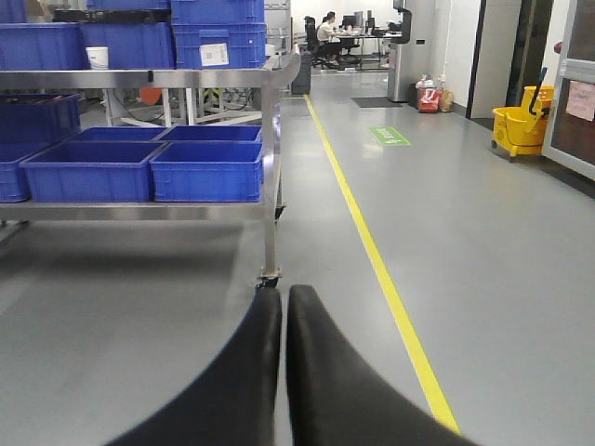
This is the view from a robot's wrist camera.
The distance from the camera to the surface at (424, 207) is 2.7 meters.
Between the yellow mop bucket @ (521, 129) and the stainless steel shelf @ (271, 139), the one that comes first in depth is the stainless steel shelf.
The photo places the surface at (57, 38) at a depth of 1.6 meters.
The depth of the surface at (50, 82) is 1.5 meters.
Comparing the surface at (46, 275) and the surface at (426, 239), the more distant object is the surface at (426, 239).
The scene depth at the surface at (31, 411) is 1.3 meters.
